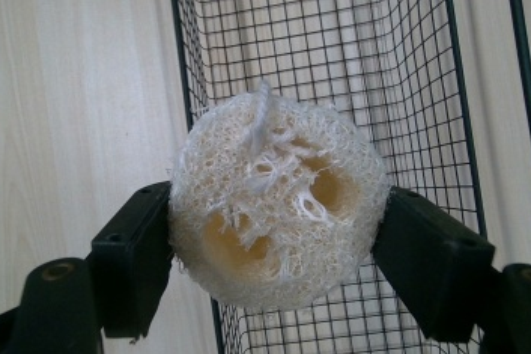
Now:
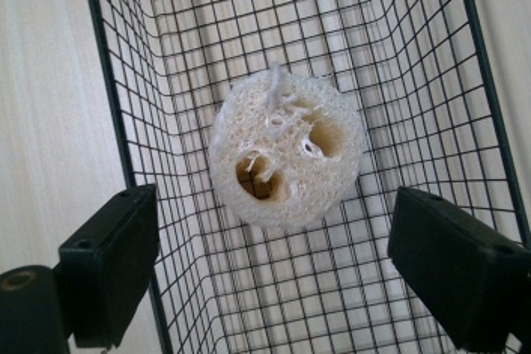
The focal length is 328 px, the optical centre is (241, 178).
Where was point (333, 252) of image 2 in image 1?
hidden
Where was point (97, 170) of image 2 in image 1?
[149, 172]
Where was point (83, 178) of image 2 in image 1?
[137, 177]
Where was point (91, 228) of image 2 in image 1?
on the gripper
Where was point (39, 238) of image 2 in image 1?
[97, 223]
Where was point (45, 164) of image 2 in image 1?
[107, 163]
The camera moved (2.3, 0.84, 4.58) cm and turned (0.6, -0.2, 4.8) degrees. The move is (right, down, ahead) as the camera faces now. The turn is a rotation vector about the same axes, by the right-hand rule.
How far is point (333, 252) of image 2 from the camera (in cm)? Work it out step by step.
Match in image 1: hidden, so can't triangulate
Depth by eye: about 20.4 cm
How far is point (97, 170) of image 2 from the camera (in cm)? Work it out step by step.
Match in image 1: (149, 172)
Lens distortion: small
With the camera's turn undone = (149, 172) rotated by (-0.6, 0.2, -4.8) degrees = (150, 183)
Shift in x = 150 - 97 = 53 px
Pixels from centre = 150 - 241 = -91 px
Depth = (focal length * move right - pixels from centre * move ahead) / shift = (328 * 2.3 - (-91) * 4.58) / 53 = (754.4 - (-416.78)) / 53 = 1171.18 / 53 = 22.1 cm
